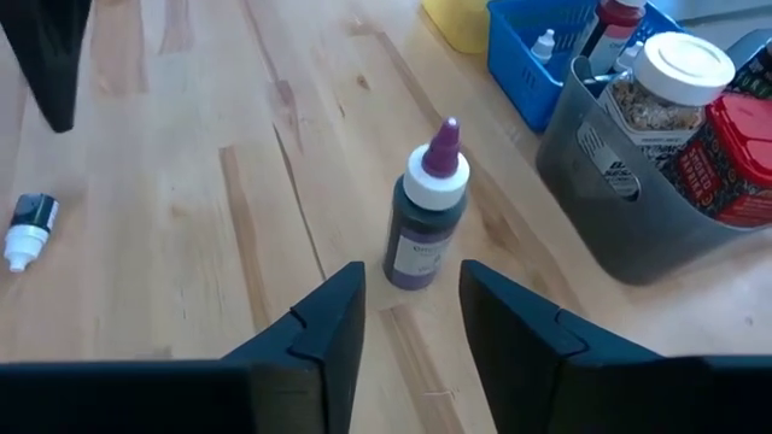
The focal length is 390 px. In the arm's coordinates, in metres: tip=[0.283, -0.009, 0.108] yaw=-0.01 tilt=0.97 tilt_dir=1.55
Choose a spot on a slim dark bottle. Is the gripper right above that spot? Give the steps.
Slim dark bottle: pixel (425, 217)
Where the gripper would land: (399, 380)
Error right in the image ~ 0.009 m
Error up in the image ~ 0.053 m
Image right, in the arm's axes = (cos(yaw), sin(yaw)) = (cos(-0.01), sin(-0.01)) = (1.000, -0.010)
Image up, in the arm's axes = (-sin(yaw), cos(yaw)) = (0.010, 1.000)
Move = error right * image right + error up * image up = 0.009 * (1.000, -0.010) + 0.053 * (0.010, 1.000) = (0.010, 0.053) m
New position = tip + move = (0.283, -0.009) + (0.010, 0.053) = (0.293, 0.044) m
Distance to move = sqrt(0.010**2 + 0.053**2) = 0.054 m
Lined up (within 0.02 m)? 0.054 >= 0.02, so no
